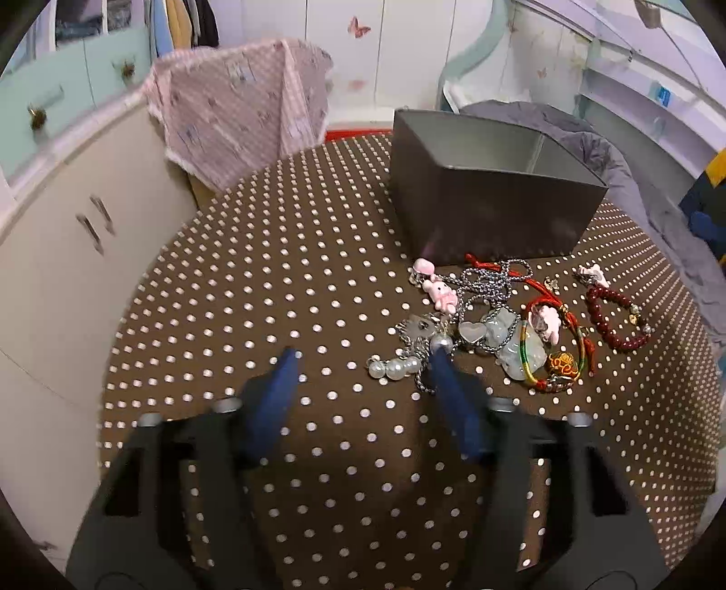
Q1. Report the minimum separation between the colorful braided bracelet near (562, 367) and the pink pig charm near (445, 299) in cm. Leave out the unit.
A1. 3.5

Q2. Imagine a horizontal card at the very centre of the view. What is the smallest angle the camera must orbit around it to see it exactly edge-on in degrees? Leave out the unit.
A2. 53

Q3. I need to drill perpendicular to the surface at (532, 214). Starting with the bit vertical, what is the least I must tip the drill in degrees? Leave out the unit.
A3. 89

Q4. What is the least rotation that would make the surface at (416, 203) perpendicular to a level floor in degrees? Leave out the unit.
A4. 2

